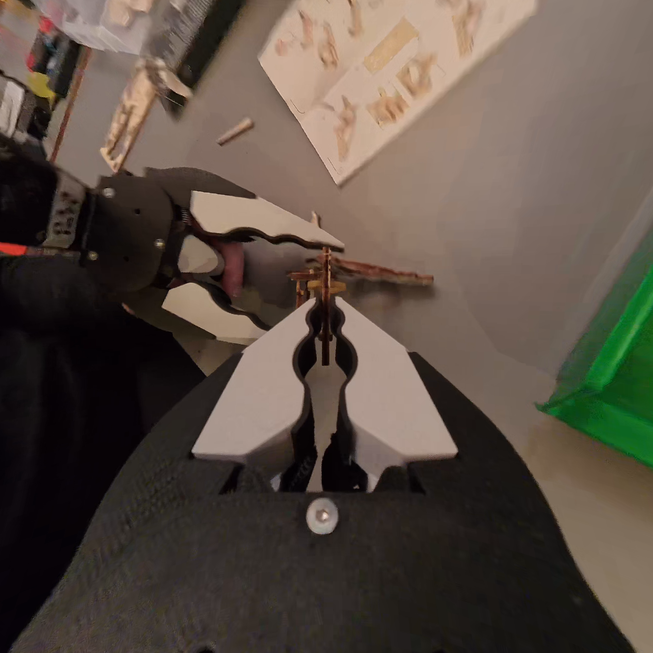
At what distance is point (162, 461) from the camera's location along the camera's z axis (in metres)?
0.06

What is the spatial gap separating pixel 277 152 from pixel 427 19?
15.7cm

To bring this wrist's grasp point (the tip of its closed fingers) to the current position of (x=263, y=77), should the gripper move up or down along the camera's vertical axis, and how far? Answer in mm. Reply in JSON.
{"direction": "up", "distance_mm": 260}

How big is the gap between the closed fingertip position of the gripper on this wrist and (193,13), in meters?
0.43

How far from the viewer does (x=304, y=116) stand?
26.3cm

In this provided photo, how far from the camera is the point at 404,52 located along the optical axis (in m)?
0.22

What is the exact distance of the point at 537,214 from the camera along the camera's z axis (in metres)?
0.17

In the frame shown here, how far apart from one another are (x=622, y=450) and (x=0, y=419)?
0.41 metres

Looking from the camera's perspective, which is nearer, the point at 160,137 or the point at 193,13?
the point at 193,13

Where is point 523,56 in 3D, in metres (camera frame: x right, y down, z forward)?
(0.129, -0.177, 0.179)

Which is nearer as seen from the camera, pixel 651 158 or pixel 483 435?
pixel 483 435

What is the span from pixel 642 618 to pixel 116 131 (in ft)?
2.49

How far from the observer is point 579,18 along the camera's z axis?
0.546 feet

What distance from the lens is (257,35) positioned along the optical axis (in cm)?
31.2

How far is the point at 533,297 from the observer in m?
0.17

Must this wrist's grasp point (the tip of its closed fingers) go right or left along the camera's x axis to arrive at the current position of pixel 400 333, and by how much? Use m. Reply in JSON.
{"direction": "right", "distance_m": 0.054}

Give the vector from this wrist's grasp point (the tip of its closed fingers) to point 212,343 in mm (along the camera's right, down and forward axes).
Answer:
(-125, 34, 146)

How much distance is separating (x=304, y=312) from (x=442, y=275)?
4.75 inches

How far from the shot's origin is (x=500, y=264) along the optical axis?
0.17 meters

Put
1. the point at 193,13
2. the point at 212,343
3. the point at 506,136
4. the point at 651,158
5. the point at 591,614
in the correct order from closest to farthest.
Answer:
1. the point at 591,614
2. the point at 651,158
3. the point at 506,136
4. the point at 212,343
5. the point at 193,13

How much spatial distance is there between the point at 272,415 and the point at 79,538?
326 mm

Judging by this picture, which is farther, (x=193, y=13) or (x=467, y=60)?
(x=193, y=13)

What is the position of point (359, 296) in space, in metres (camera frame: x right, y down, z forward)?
(0.026, -0.025, 0.221)

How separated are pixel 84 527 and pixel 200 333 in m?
0.24

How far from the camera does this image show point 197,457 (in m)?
0.06

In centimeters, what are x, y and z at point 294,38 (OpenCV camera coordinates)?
(-3.0, -26.8, 25.5)

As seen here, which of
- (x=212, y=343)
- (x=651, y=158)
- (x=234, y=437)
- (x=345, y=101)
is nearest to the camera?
(x=234, y=437)
